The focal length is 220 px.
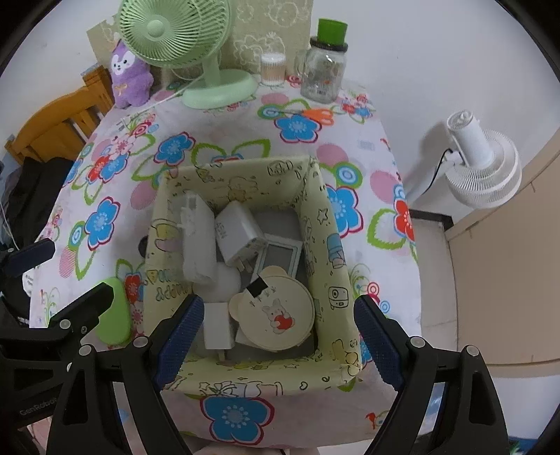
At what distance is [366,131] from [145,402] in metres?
0.45

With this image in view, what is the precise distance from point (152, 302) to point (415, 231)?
1317 millimetres

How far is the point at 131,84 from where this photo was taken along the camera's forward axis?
32.4cm

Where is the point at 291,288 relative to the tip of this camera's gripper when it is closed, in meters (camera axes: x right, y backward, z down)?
(0.012, -0.074, 0.010)

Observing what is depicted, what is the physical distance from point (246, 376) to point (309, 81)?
0.47m

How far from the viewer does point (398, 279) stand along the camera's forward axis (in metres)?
0.25

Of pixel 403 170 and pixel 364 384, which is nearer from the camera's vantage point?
pixel 364 384

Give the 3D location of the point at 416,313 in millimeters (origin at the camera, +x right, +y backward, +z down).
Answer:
(186, -234, 99)

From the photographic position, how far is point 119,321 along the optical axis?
0.21m

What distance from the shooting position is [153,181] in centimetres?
29.7

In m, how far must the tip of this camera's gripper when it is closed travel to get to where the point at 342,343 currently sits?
0.06

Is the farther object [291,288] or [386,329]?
[291,288]

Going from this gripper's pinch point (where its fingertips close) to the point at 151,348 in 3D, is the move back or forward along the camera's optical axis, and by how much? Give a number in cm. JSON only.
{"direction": "back", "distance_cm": 6.4}

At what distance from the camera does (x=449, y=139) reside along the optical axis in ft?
1.73

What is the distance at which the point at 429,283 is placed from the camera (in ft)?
3.23

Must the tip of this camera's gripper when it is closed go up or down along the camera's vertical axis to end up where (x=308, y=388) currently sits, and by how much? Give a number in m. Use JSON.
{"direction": "down", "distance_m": 0.065}

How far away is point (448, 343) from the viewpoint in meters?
0.85

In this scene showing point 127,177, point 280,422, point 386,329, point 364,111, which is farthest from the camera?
point 364,111

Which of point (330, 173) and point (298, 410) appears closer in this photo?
point (298, 410)

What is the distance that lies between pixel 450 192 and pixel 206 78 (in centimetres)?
113.8

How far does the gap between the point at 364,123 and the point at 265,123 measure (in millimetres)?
197

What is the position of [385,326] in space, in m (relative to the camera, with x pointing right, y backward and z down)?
(0.047, -0.080, 0.038)

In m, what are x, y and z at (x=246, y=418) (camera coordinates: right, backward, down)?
(-0.037, -0.185, 0.207)

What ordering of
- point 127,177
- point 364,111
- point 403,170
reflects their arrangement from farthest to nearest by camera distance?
point 403,170 > point 364,111 > point 127,177

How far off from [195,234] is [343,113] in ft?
1.23

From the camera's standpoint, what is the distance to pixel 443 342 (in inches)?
33.69

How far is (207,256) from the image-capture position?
19.7 cm
